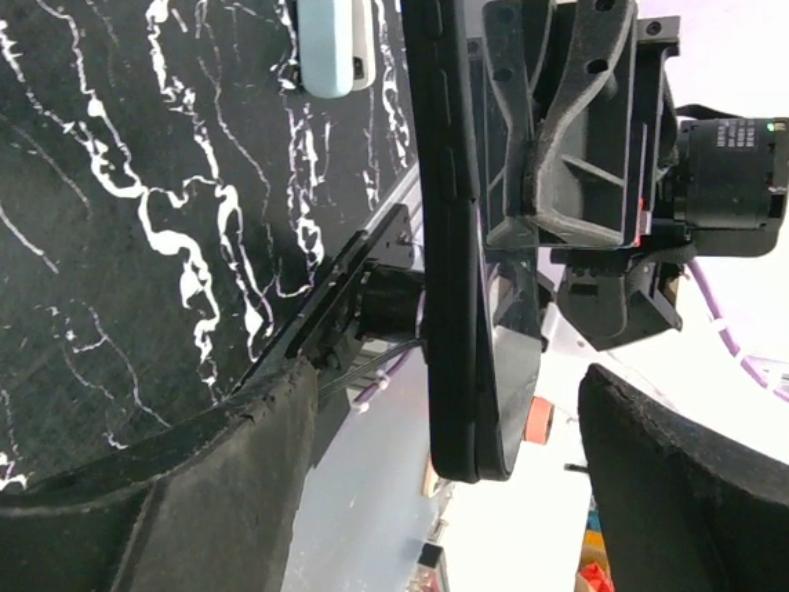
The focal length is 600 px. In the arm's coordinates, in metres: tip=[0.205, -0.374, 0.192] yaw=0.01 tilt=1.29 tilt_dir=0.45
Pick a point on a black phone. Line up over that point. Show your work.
Black phone: pixel (483, 316)
Going straight down, the gripper lands at: (444, 366)
Error right in the image ≈ 0.004 m
Error up in the image ≈ 0.014 m
Image right, in the arm's axes = (cos(yaw), sin(yaw)) = (cos(0.01), sin(0.01)) = (1.000, 0.010)
Image up, in the arm's axes = (-sin(yaw), cos(yaw)) = (-0.010, 1.000)
Move = error right × image right + error up × image up = 0.004 × (1.000, 0.010) + 0.014 × (-0.010, 1.000) = (0.004, 0.014) m
Target = tip + move = (0.205, -0.374) + (0.004, 0.014) = (0.209, -0.360) m
Distance to move = √(0.004² + 0.014²) = 0.015 m
Lined up before the move (within 0.02 m)? 0.015 < 0.02, so yes
